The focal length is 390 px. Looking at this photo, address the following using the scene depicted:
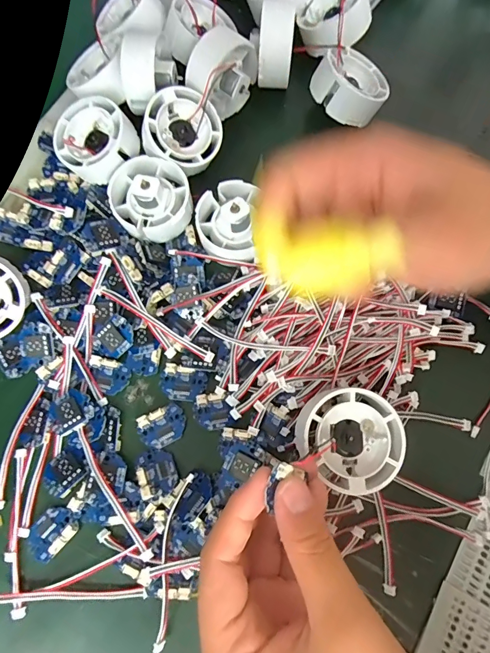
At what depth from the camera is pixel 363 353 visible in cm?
24.1

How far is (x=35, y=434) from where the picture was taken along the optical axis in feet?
0.795

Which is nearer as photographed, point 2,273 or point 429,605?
point 429,605

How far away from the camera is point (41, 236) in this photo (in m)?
0.278

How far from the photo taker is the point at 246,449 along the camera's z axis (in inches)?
9.08

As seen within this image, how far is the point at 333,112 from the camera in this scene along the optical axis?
0.280 metres

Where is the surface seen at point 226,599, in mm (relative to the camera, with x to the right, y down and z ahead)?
(-7, 103, 147)

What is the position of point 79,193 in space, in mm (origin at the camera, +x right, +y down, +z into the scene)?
(-120, -97, 282)

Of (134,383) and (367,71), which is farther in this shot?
(367,71)

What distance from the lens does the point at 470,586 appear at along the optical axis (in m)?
0.212

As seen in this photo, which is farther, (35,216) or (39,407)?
(35,216)

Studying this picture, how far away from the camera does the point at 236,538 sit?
0.523 ft

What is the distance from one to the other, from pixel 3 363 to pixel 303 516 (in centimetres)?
21.2

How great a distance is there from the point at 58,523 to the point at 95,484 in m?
0.033

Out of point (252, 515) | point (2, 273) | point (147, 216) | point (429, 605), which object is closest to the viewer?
point (252, 515)

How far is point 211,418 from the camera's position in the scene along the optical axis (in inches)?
9.53

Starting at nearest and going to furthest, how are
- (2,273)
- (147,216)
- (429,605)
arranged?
(429,605) < (2,273) < (147,216)

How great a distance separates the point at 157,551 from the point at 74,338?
0.137 meters

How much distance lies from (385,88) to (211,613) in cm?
33.4

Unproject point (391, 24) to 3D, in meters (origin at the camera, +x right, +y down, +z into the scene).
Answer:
(0.148, -0.306, 0.394)

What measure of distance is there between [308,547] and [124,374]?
15.5 centimetres

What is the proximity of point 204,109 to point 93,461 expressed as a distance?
24.6 cm

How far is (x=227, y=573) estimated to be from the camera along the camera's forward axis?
0.152 meters
